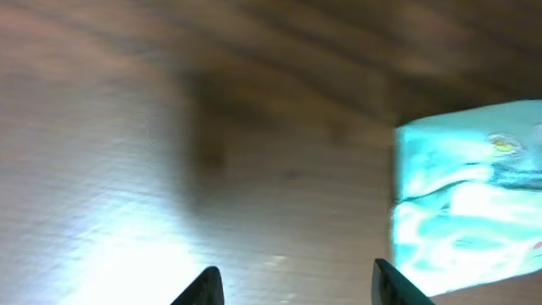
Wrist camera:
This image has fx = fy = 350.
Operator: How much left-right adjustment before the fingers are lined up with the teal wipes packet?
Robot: right 84 mm
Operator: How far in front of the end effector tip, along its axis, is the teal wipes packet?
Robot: 45 mm
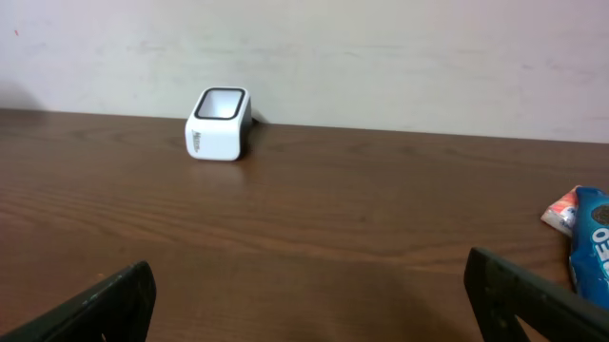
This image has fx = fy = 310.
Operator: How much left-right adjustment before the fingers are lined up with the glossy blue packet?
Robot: right 269 mm
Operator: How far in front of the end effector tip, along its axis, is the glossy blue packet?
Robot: 157 mm
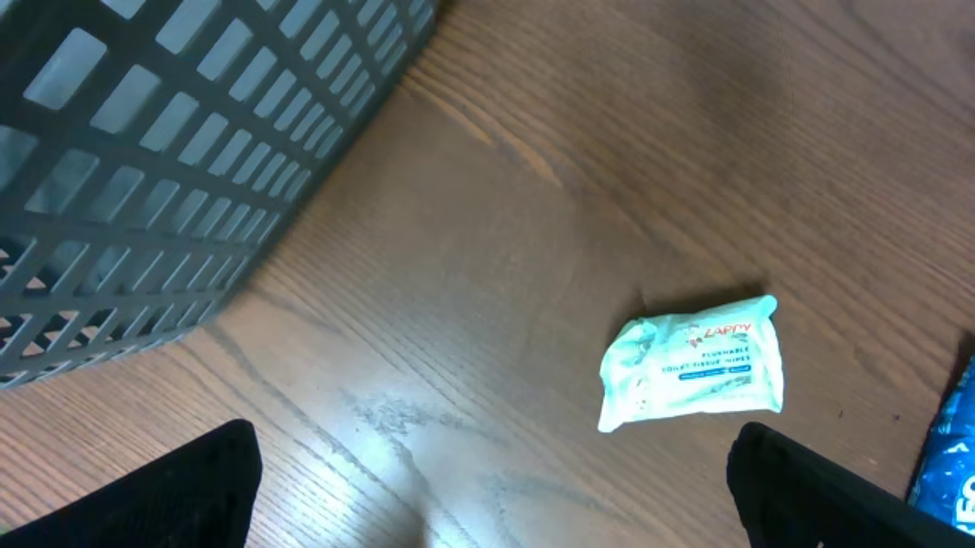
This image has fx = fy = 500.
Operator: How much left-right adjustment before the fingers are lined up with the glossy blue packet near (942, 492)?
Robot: right 316 mm
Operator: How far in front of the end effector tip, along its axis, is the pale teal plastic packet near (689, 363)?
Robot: 206 mm
